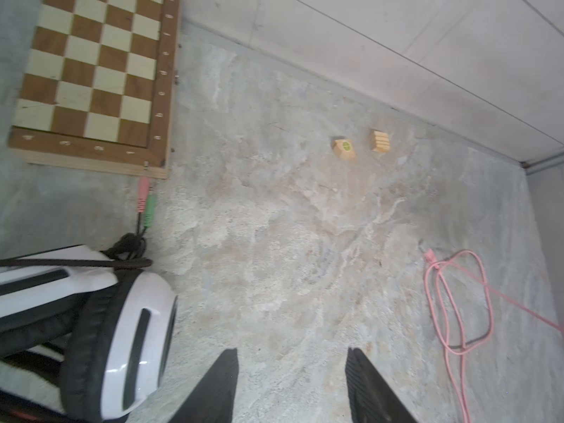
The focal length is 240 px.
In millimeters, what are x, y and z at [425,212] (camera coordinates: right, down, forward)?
(268, 2, 427)

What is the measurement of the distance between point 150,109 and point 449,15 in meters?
0.416

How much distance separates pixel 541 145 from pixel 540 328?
41.5cm

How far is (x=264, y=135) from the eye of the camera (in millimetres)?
345

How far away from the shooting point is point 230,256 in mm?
285

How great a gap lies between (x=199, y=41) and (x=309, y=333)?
0.398m

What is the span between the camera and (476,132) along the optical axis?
549 mm

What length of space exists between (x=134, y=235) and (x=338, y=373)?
288 mm

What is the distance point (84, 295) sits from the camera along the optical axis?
160 millimetres

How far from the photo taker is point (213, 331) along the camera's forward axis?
0.846 ft

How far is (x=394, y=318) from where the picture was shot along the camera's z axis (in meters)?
0.345

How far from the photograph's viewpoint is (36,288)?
0.148m

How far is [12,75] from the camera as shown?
258 mm

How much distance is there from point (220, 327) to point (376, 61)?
1.482 ft

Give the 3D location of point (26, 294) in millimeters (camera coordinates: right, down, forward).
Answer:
(-151, 46, 144)

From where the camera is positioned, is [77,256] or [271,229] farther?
[271,229]

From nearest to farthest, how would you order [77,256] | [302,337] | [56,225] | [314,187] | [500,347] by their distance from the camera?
[77,256] → [56,225] → [302,337] → [314,187] → [500,347]

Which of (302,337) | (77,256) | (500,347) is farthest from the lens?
(500,347)

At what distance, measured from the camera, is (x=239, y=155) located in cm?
32.2

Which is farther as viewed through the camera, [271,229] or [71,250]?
[271,229]

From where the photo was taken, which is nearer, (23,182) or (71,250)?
(71,250)

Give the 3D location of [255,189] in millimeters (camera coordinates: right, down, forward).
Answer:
(-35, -26, 318)

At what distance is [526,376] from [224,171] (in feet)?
2.146
